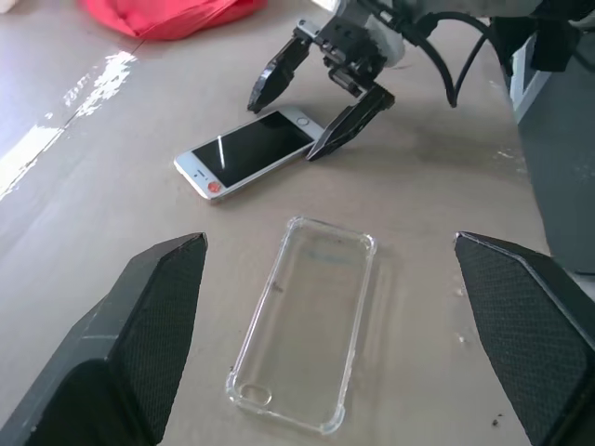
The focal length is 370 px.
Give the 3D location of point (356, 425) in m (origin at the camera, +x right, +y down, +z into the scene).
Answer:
(0.031, 0.106, 0.191)

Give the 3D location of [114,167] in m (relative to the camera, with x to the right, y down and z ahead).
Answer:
(-0.143, -0.044, 0.284)

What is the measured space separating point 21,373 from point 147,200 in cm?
12.8

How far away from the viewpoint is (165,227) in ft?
0.83

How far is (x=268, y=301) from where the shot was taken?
229 mm

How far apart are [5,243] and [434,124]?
0.35m

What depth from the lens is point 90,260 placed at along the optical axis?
9.32 inches

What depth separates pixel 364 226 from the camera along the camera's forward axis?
266 millimetres

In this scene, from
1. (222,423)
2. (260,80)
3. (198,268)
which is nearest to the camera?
(198,268)

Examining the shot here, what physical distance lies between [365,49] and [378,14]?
0.03 m

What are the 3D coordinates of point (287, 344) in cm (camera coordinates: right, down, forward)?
(-0.6, 7.1, 21.6)

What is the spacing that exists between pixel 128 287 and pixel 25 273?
0.21 m

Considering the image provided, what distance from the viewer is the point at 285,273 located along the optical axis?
24.1cm

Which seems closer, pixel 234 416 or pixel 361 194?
pixel 234 416

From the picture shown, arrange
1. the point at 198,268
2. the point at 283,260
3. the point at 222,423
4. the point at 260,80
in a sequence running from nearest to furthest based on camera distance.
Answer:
1. the point at 198,268
2. the point at 222,423
3. the point at 283,260
4. the point at 260,80

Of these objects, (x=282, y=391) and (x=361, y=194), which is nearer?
(x=282, y=391)

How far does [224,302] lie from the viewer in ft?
0.74

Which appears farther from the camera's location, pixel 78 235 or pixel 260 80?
pixel 260 80

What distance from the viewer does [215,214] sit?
264mm

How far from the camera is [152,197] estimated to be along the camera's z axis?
268 millimetres

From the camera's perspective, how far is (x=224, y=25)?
41.6 centimetres

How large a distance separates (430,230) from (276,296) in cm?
12.2

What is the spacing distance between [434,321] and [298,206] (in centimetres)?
12.1
